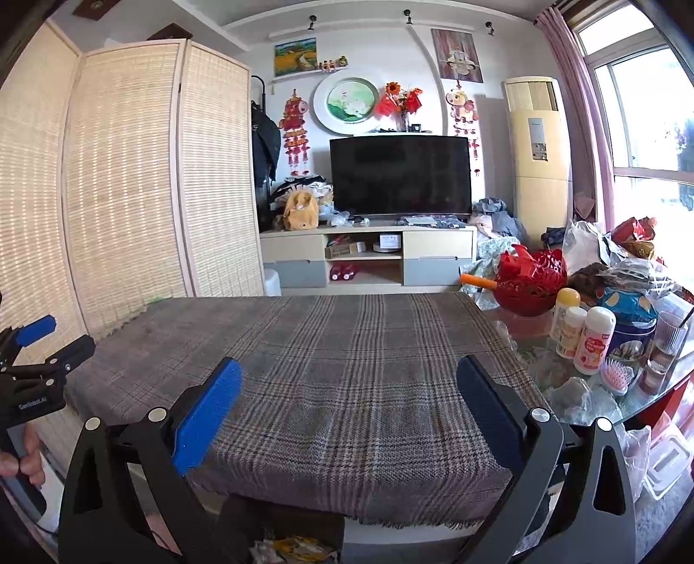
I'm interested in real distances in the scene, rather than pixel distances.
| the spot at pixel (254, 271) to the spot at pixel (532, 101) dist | 7.2 feet |
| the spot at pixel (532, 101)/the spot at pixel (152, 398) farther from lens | The spot at pixel (532, 101) |
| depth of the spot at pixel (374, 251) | 5.9 feet |
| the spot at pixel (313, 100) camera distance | 6.1 feet |
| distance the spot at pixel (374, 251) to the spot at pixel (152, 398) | 5.3 feet |
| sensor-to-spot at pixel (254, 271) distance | 4.3 feet |
